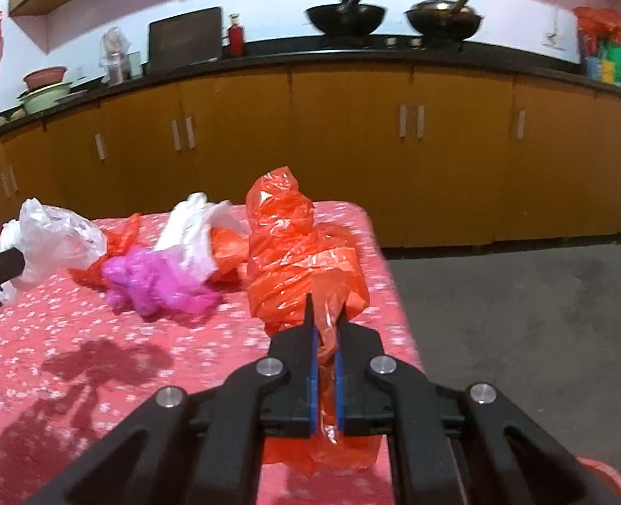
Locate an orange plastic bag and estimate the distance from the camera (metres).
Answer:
(299, 259), 0.139 metres

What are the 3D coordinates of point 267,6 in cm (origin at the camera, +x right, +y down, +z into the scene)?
(-22.1, -116.1, 120.4)

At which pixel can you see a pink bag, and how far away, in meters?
[152, 280], 0.299 meters

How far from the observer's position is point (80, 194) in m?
1.18

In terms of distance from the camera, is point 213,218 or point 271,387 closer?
point 271,387

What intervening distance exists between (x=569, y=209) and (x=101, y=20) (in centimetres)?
264.6

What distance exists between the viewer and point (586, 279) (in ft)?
3.22

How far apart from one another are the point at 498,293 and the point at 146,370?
3.696 feet

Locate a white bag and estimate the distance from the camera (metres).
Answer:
(189, 233), 0.330 metres

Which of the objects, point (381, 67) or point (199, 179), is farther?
point (199, 179)

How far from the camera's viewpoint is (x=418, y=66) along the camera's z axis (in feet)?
2.79

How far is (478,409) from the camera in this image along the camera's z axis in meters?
0.06

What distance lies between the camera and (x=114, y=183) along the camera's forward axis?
113.6 centimetres

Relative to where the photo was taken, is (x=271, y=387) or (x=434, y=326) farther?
(x=434, y=326)

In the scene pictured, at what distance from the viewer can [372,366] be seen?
3.21 inches

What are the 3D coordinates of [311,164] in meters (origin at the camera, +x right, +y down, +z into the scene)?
(0.002, -0.292, 1.055)

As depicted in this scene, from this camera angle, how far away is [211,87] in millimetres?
928

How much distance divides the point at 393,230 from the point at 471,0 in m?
1.25

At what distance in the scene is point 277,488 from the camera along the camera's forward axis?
172mm

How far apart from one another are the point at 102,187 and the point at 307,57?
97.9 cm
